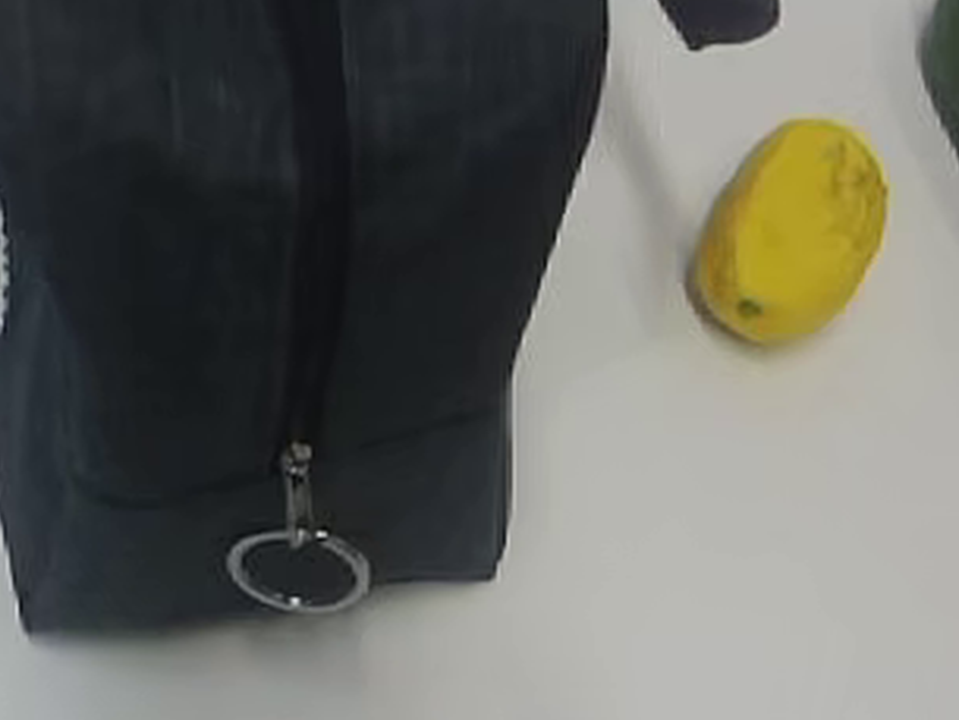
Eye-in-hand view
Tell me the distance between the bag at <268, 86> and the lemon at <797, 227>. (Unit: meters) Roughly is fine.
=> 0.24 meters.
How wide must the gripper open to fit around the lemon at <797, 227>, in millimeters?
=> 48 millimeters.
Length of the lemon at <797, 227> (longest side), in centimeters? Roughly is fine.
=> 7 centimeters.
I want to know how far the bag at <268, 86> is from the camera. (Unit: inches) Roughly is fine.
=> 11 inches.
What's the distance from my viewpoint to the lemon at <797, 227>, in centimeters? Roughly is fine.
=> 46 centimeters.
